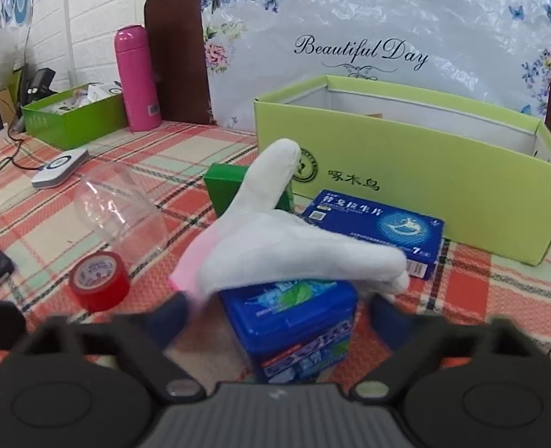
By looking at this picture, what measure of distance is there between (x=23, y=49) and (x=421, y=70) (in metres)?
1.35

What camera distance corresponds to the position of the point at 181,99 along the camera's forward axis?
0.53m

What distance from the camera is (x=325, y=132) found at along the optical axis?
251 mm

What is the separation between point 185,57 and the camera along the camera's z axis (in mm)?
476

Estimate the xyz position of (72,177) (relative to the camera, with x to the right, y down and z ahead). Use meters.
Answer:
(-0.274, -0.061, 0.372)

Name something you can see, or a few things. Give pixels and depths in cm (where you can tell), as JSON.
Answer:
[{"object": "light green box", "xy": [427, 170], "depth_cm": 22.0}, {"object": "clear plastic cup", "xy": [119, 205]}, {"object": "blue gum tub", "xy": [298, 326], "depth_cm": 12.6}, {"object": "red tape roll", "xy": [99, 280], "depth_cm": 20.1}, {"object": "pink cuff", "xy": [276, 248], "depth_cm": 13.4}, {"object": "blue medicine box", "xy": [375, 226], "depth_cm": 23.1}]

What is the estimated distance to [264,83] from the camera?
430 millimetres

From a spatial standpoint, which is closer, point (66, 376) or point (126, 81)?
point (66, 376)

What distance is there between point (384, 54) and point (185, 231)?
0.971 feet

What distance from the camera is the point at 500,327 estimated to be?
0.07 metres

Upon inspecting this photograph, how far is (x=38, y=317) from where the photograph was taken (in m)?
0.19

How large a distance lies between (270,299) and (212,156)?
0.970ft

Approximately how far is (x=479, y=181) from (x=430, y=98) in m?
0.17

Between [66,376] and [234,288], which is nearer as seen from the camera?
[66,376]

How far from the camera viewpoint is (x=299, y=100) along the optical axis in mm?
334

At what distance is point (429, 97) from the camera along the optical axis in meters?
0.32

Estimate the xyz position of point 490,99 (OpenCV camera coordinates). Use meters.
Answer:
(0.244, -0.140, 0.287)
